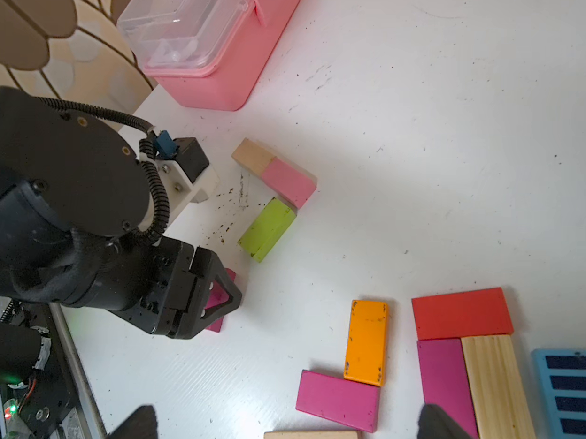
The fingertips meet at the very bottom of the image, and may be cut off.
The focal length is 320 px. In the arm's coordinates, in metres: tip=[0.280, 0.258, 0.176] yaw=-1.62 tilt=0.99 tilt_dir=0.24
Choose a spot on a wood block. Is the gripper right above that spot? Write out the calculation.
Wood block: at (252, 154)
Where the gripper would land: (368, 424)
Offset right in the image ≈ -0.103 m
Offset up in the image ≈ 0.263 m
Image right, in the arm's axes = (cos(yaw), sin(yaw)) = (cos(-1.62), sin(-1.62)) = (-0.049, -0.999)
Image up, in the arm's axes = (-sin(yaw), cos(yaw)) = (0.999, -0.049)
Move = offset right × image right + offset up × image up = -0.103 × (-0.049, -0.999) + 0.263 × (0.999, -0.049) = (0.268, 0.090) m
Target = tip + move = (0.280, 0.258) + (0.268, 0.090) = (0.548, 0.348) m
Distance to move = √(0.268² + 0.090²) = 0.283 m
Lined up (within 0.02 m)? 0.283 ≥ 0.02, so no
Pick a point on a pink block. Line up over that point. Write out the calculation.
Pink block: at (291, 184)
Where the gripper would land: (368, 424)
Offset right in the image ≈ -0.054 m
Offset up in the image ≈ 0.208 m
Image right, in the arm's axes = (cos(yaw), sin(yaw)) = (cos(-1.62), sin(-1.62)) = (-0.049, -0.999)
Image up, in the arm's axes = (-sin(yaw), cos(yaw)) = (0.999, -0.049)
Move = offset right × image right + offset up × image up = -0.054 × (-0.049, -0.999) + 0.208 × (0.999, -0.049) = (0.210, 0.044) m
Target = tip + move = (0.280, 0.258) + (0.210, 0.044) = (0.490, 0.302) m
Distance to move = √(0.210² + 0.044²) = 0.215 m
Lined up before the move (within 0.02 m)? 0.215 ≥ 0.02, so no
